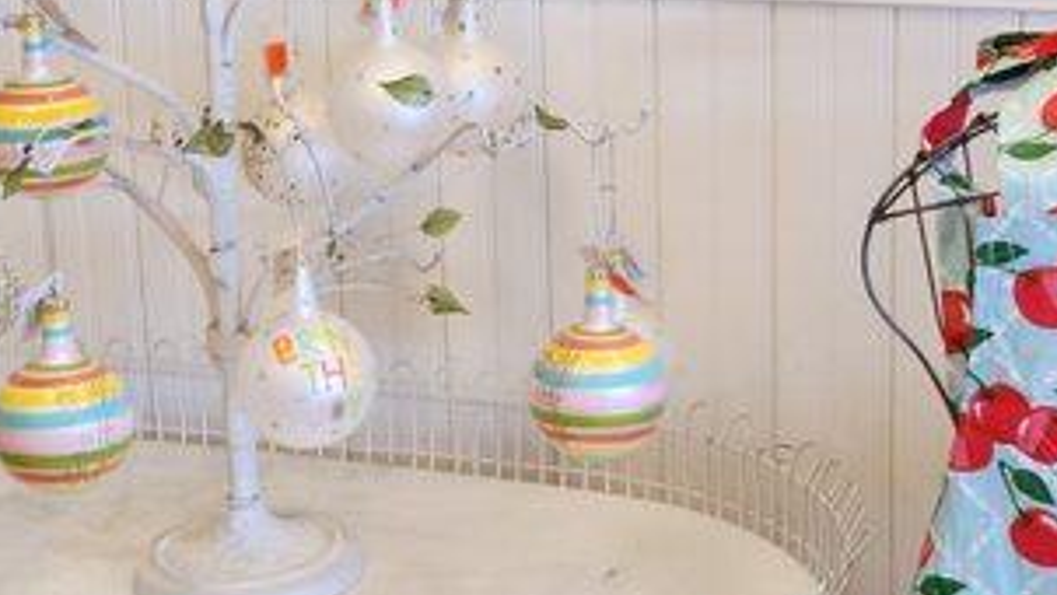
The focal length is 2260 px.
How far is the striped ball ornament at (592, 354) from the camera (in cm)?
140.7
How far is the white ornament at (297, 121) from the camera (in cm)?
148.0
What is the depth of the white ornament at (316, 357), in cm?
133.9
